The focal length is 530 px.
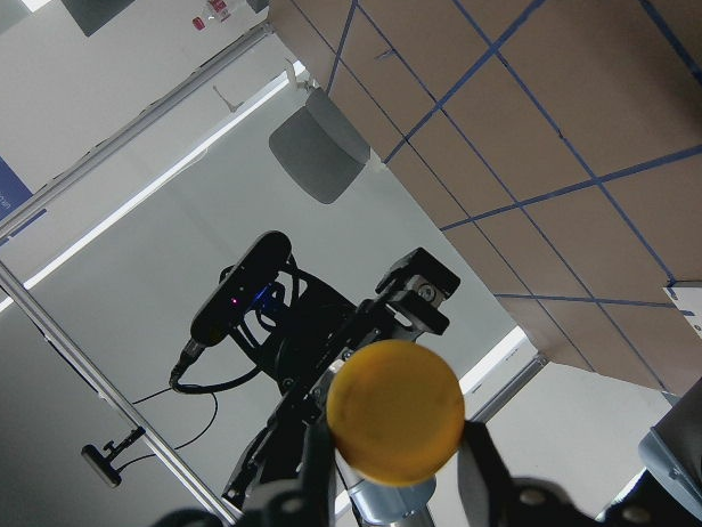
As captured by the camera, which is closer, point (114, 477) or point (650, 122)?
point (650, 122)

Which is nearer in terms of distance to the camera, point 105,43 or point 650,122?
point 650,122

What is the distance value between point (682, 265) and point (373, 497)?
1.839 ft

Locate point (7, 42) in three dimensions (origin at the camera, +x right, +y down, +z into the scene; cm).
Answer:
(-154.7, -99.4, 239.0)

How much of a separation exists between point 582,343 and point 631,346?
176mm

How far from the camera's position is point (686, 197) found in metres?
0.626

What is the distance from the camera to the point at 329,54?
3.907ft

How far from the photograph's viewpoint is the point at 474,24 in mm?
724

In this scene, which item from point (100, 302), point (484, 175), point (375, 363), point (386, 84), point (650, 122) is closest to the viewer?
point (375, 363)

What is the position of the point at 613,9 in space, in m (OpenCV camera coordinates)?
(0.265, -0.256, 0.530)

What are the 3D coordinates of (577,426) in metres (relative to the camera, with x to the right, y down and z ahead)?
(1.134, 0.815, 2.632)

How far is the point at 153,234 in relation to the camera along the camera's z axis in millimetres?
2465

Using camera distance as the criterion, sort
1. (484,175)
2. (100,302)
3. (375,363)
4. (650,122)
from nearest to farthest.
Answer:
(375,363) → (650,122) → (484,175) → (100,302)

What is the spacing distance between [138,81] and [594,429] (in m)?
2.803

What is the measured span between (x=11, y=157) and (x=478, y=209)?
2.257 meters

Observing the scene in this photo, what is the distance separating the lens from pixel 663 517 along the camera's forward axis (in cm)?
10.2

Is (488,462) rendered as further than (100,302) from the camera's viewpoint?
No

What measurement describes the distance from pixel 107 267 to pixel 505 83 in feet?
7.111

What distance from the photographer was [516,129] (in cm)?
81.6

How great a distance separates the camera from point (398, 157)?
4.245 feet

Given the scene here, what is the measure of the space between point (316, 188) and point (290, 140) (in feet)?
0.758

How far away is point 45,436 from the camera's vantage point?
2.343 m

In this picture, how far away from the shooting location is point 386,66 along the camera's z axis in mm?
1013
